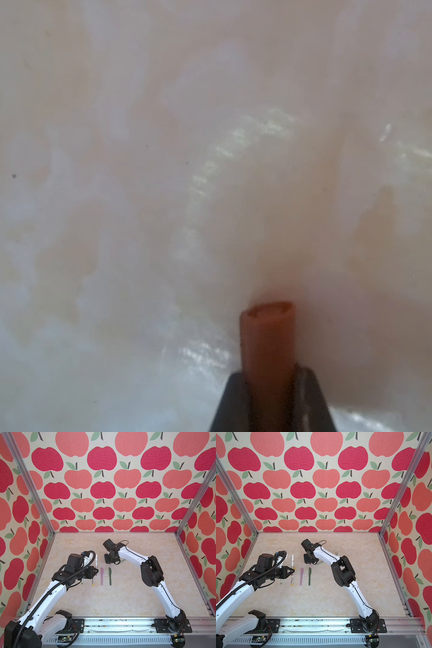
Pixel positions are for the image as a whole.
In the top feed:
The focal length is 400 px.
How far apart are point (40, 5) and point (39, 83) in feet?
0.057

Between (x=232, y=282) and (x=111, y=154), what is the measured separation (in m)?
0.042

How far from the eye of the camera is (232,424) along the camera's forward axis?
7.9 cm

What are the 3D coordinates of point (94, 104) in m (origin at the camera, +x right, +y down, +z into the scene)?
(-0.029, -0.026, 0.100)

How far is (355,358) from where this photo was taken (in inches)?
3.81

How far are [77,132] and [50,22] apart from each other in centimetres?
2.5

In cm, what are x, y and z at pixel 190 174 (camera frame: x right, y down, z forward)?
(-0.6, -1.0, 9.7)

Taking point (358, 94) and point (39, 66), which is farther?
point (39, 66)

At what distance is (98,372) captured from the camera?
0.391ft

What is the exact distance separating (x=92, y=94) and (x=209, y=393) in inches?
3.02

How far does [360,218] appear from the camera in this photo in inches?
3.46

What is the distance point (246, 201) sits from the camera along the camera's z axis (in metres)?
0.095

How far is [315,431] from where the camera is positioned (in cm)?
7.5

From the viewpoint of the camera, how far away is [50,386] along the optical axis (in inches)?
4.92

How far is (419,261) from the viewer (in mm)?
86

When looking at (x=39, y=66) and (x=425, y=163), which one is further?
(x=39, y=66)
